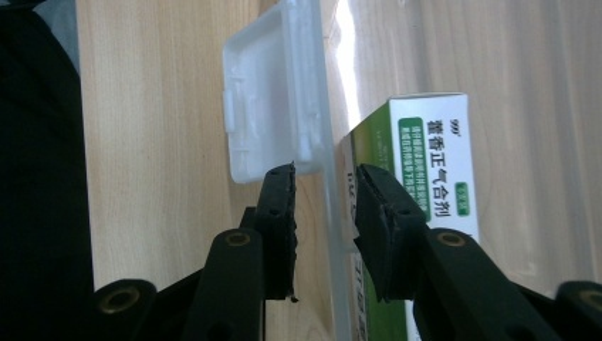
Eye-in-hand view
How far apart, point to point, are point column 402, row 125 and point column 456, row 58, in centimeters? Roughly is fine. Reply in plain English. The segment joining point column 402, row 125 and point column 456, row 58 has a length of 13 cm.
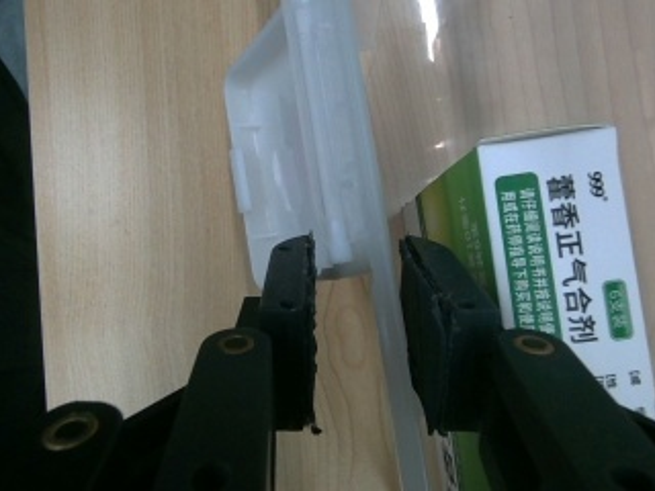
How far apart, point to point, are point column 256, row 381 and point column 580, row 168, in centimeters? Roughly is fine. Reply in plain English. The segment joining point column 256, row 381 and point column 580, row 168 has a length of 8 cm.
